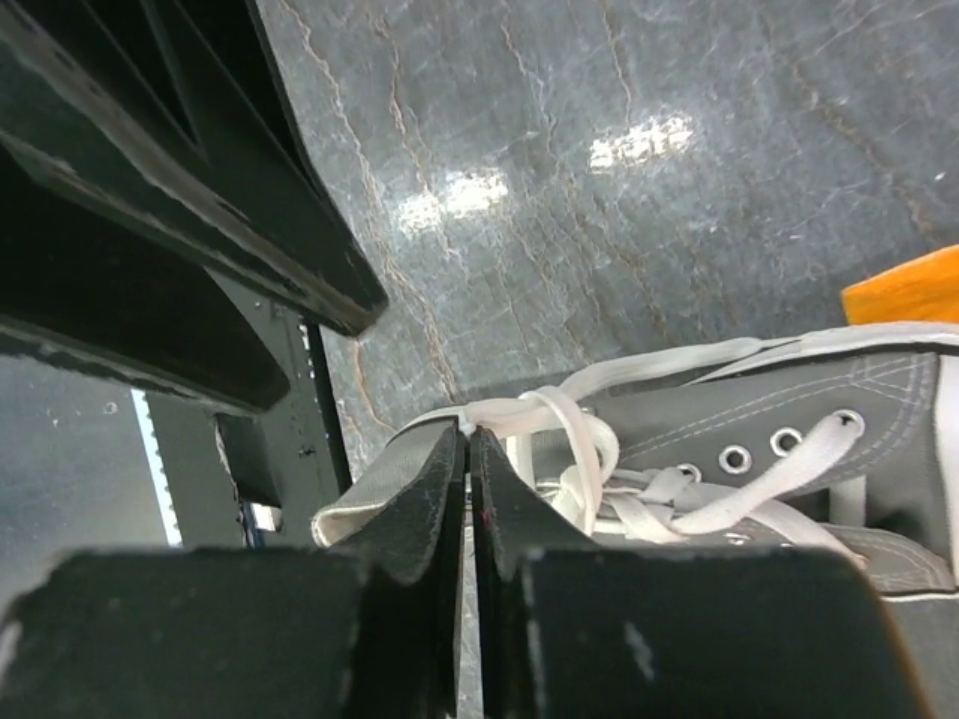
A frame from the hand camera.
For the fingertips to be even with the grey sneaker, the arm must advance 0.6 centimeters.
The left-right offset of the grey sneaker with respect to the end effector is 9.6 centimeters to the right.
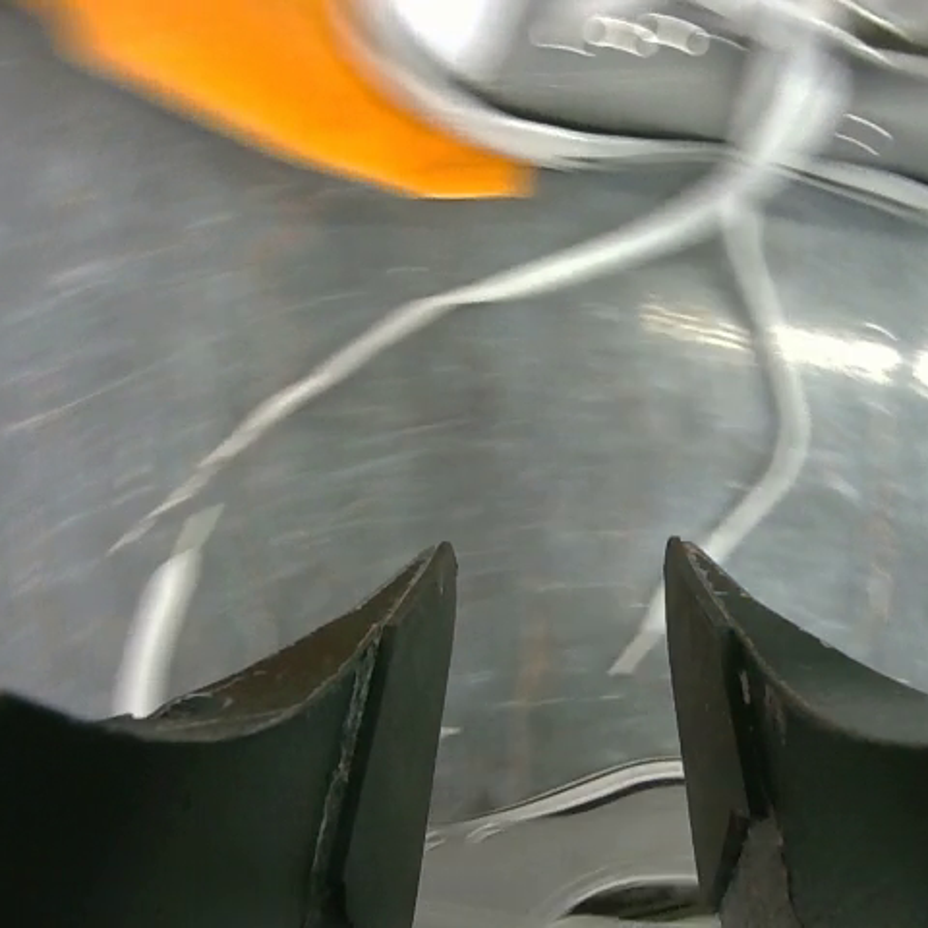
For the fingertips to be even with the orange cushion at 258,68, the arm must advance 17.6 centimeters.
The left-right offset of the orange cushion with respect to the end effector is 9.9 centimeters to the left.
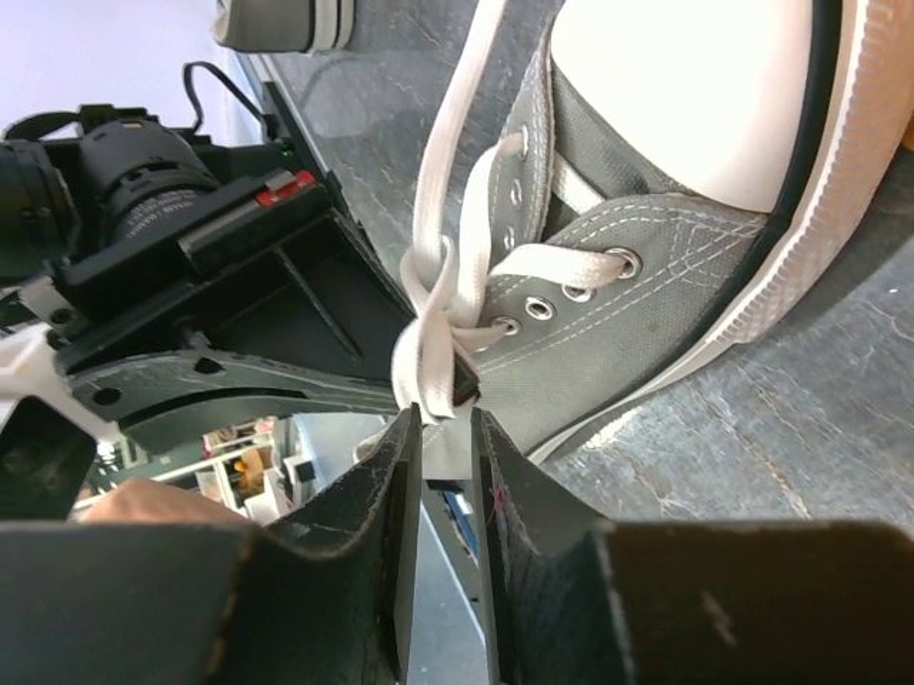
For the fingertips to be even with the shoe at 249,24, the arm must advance 25.5 centimeters.
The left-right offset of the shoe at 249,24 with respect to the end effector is 11.0 centimeters to the left.
